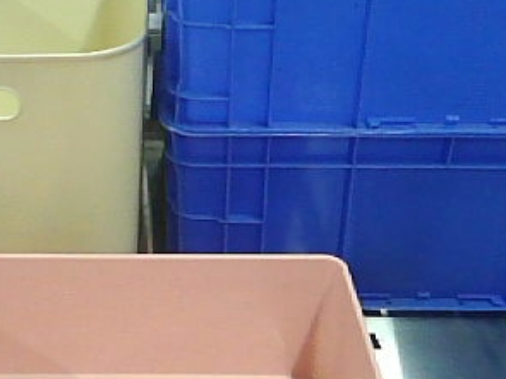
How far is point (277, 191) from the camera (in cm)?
64.3
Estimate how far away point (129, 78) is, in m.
0.596
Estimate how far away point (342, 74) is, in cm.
60.1
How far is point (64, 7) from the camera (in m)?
0.916
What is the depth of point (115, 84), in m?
0.587
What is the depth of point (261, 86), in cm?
60.7
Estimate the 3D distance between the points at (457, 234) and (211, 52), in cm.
24.6
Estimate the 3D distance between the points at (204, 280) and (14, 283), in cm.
13.3
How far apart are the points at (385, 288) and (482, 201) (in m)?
0.103
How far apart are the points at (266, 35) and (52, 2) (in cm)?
38.9
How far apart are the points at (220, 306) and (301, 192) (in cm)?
11.3
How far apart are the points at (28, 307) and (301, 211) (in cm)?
21.8
